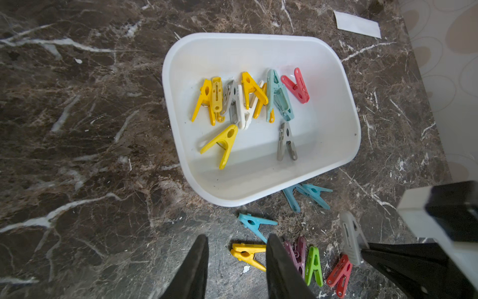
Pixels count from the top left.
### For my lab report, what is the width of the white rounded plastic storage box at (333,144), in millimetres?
The physical width of the white rounded plastic storage box at (333,144) comes out to 171 mm.

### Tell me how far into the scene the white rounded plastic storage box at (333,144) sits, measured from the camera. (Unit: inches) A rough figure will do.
In this image, the depth of the white rounded plastic storage box at (333,144) is roughly 10 in.

